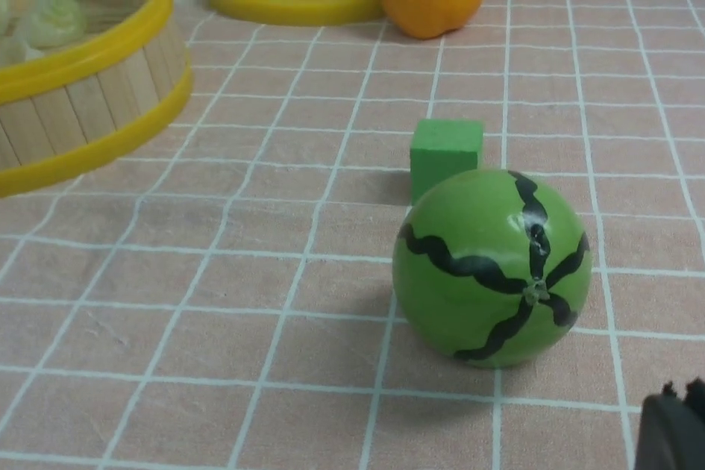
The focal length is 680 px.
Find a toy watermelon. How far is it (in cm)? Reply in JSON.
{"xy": [492, 247], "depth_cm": 23.4}
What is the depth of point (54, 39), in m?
0.471
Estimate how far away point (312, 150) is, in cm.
41.7
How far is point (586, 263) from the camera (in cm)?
25.3
